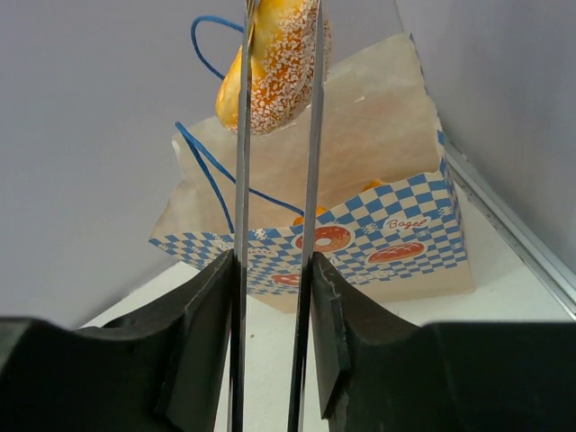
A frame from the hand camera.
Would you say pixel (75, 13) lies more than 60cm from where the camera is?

Nope.

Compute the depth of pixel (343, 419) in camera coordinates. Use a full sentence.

The estimated depth of pixel (343, 419) from the camera is 7.5cm.

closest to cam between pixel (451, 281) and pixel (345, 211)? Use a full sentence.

Of pixel (345, 211) and pixel (451, 281), the one nearer the lens is pixel (345, 211).

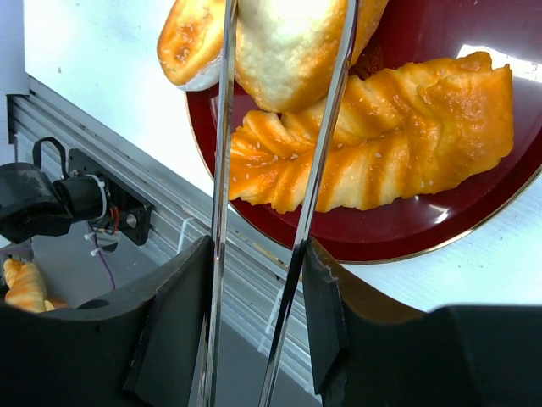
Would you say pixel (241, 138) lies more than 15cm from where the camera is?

Yep.

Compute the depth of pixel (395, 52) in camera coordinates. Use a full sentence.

The estimated depth of pixel (395, 52) from the camera is 23.6cm.

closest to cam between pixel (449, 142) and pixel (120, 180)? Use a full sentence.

Of pixel (120, 180) and pixel (449, 142), the one nearer the lens is pixel (449, 142).

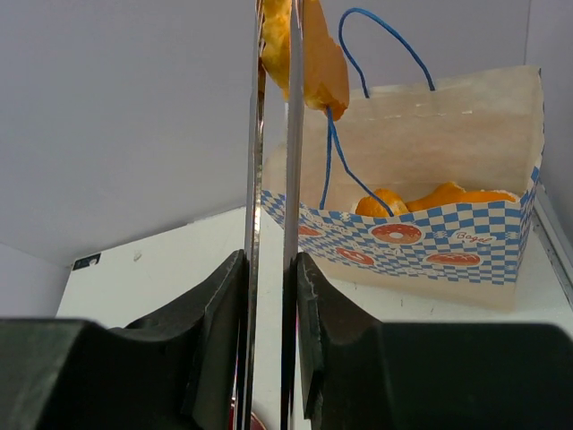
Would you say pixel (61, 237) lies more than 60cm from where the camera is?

Yep.

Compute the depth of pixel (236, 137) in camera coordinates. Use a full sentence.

The estimated depth of pixel (236, 137) from the camera is 64.3cm.

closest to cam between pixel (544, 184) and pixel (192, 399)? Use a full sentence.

Of pixel (192, 399) and pixel (544, 184), the one nearer the lens is pixel (192, 399).

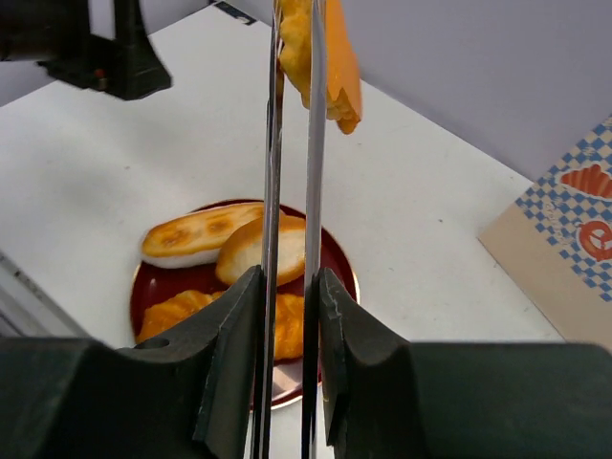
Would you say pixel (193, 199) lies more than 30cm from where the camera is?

Yep.

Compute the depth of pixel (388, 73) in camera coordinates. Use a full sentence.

The estimated depth of pixel (388, 73) from the camera is 77.8cm.

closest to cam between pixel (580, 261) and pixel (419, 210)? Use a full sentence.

Of pixel (419, 210) and pixel (580, 261), the one nearer the lens is pixel (580, 261).

